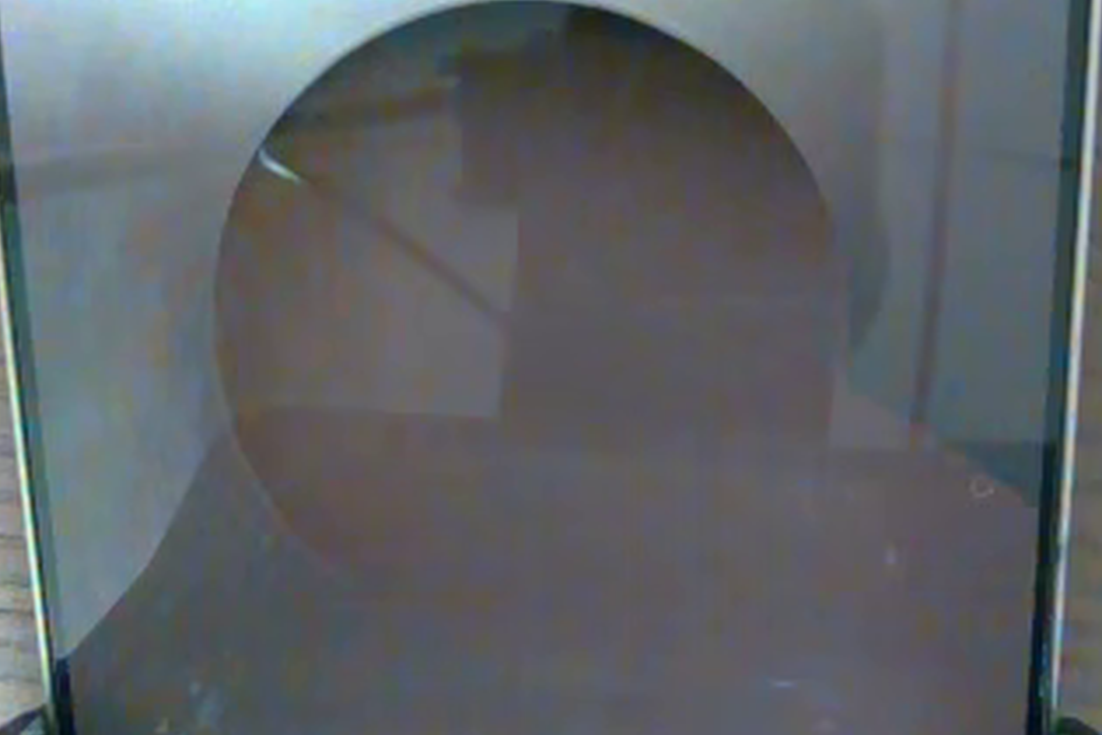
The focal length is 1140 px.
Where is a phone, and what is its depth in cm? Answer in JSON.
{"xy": [540, 64], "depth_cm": 8.0}
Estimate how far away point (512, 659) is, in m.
0.088
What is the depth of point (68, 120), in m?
0.081
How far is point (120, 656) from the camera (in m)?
0.089
